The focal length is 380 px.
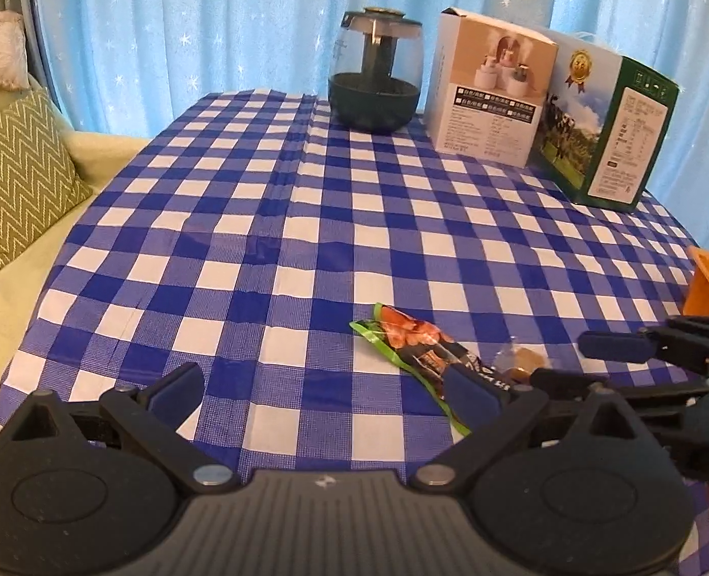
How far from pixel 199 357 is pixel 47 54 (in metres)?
1.23

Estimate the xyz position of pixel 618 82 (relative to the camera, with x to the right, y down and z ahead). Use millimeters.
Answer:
(304, -224, 303)

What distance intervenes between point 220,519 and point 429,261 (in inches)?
10.56

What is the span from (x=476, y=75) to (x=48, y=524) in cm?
50.2

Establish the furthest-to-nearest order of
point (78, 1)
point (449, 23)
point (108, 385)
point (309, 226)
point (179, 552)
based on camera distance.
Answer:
point (78, 1), point (449, 23), point (309, 226), point (108, 385), point (179, 552)

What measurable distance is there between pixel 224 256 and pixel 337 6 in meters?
0.62

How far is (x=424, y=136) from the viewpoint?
0.49m

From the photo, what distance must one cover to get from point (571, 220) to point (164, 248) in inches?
16.45

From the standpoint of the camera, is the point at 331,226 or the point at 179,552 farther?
the point at 331,226

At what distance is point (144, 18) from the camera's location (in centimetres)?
67.0

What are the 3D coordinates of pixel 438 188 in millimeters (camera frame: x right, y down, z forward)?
(90, -104, 386)

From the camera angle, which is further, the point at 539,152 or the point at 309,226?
the point at 539,152

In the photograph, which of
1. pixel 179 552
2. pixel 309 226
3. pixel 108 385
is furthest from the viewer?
pixel 309 226

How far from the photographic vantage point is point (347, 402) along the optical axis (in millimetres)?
205

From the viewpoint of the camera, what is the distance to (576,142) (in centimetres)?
39.7

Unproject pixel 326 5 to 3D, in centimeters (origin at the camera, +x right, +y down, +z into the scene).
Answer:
(-4.3, -55.1, 59.1)

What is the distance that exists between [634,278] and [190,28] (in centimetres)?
95.2

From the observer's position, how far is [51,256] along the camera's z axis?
0.68 m

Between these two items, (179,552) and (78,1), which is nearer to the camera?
(179,552)

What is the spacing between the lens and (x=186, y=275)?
25.3cm

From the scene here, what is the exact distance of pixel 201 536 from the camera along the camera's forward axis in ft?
0.14

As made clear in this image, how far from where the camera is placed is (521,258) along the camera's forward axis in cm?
31.7

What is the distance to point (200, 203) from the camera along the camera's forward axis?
313mm
